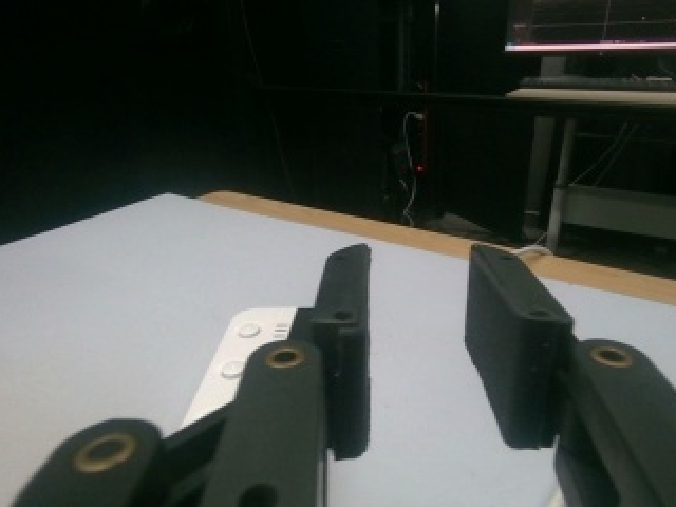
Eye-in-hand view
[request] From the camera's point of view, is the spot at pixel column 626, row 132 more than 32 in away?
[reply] Yes
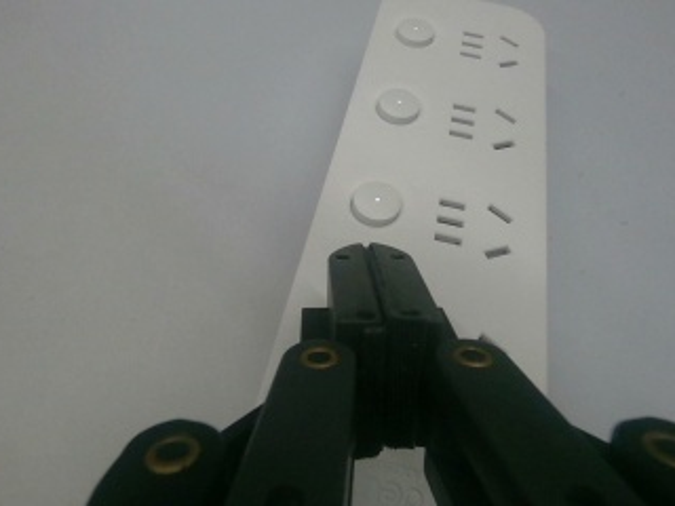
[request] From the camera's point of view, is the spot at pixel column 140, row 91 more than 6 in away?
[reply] Yes
